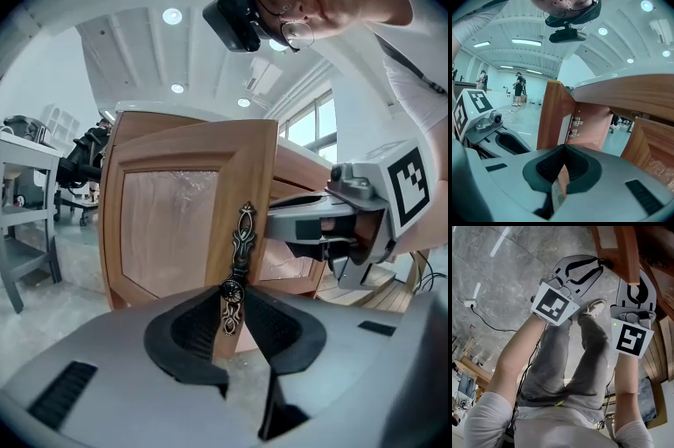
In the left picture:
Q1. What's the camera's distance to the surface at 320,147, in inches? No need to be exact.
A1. 123 in.

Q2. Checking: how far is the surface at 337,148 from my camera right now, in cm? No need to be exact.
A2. 228 cm.

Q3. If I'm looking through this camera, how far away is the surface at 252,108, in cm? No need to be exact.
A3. 559 cm.

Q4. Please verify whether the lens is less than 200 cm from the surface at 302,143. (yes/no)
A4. No.

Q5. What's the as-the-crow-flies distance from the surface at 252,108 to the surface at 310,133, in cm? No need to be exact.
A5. 397 cm.

